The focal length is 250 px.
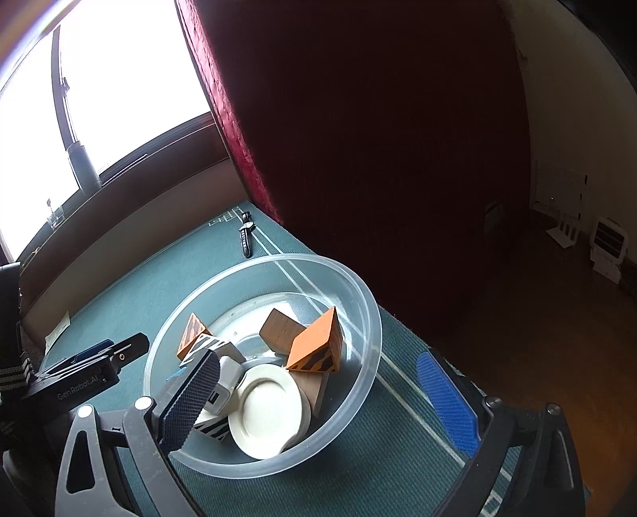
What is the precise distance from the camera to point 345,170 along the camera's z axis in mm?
457

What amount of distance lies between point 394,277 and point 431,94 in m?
0.528

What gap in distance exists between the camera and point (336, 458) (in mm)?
131

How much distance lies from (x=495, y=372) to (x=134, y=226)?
1.200m

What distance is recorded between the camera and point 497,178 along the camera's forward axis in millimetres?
758

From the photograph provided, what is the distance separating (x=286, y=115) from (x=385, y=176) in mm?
256

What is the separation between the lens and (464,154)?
608 mm

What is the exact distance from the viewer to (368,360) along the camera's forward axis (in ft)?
0.487

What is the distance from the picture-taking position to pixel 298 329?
21.3 cm

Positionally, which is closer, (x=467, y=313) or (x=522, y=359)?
(x=522, y=359)

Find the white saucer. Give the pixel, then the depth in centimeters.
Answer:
[267, 414], 13.9 centimeters

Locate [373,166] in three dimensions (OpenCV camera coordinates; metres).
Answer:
(0.114, -0.243, 0.479)

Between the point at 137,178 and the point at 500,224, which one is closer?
the point at 137,178

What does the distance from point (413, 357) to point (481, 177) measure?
33.42 inches

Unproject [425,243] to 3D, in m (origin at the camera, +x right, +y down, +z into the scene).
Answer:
(0.305, -0.104, 0.659)

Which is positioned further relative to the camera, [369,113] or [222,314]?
[369,113]

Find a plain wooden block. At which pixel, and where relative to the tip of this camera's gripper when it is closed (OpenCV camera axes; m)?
(281, 330), offset (-0.035, 0.007, 0.077)

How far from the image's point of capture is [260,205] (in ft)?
1.705

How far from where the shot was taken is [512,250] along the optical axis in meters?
1.017
